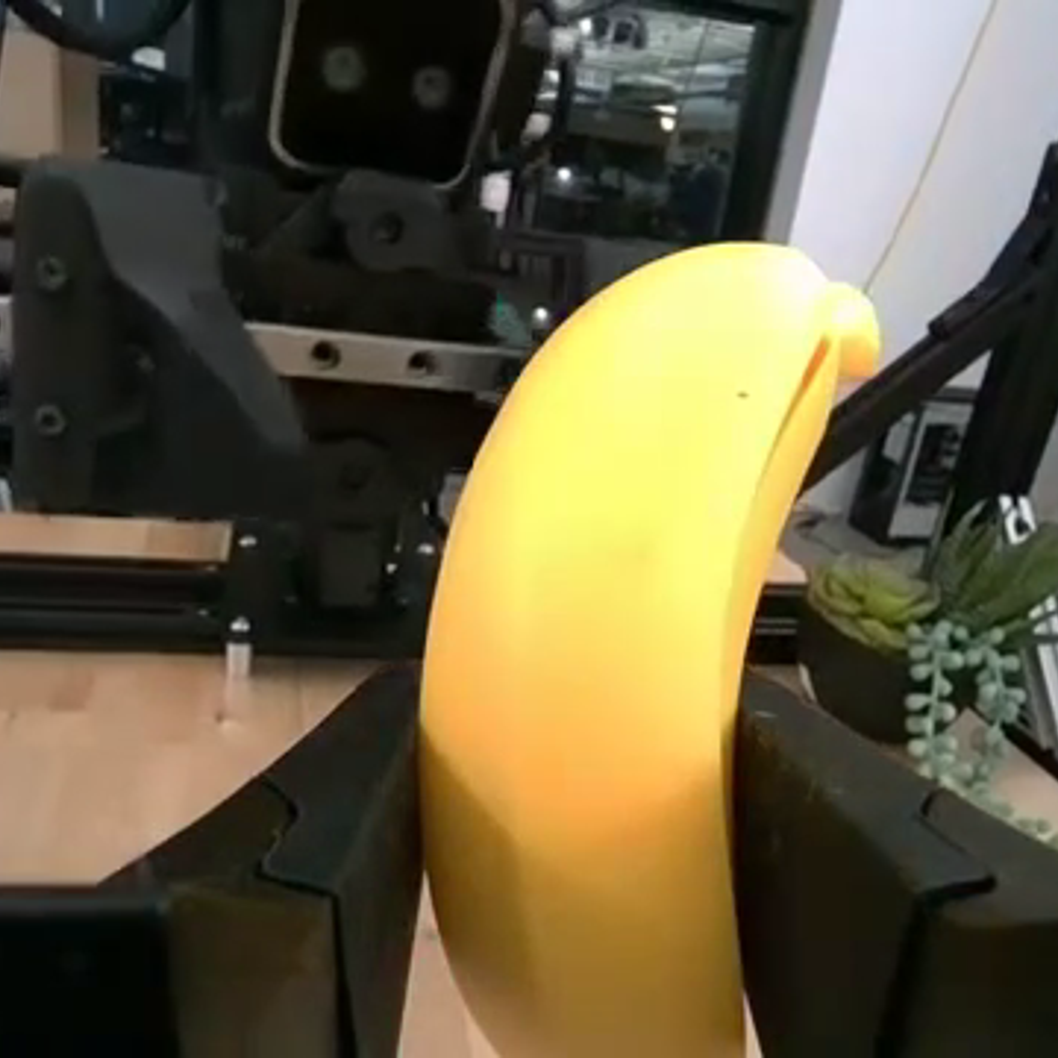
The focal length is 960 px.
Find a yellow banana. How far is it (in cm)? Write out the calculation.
Location: (645, 454)
Edge pixels: (432, 610), (737, 670)
Size in pixels = sqrt((737 - 432)^2 + (670 - 610)^2) = 311 px
Actual size ≈ 2.9 cm
Depth = focal length * actual size / size in pixels = 960 * 2.9 / 311 = 9.0 cm
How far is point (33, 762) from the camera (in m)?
0.38
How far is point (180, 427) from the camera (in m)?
0.15
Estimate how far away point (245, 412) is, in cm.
13.4
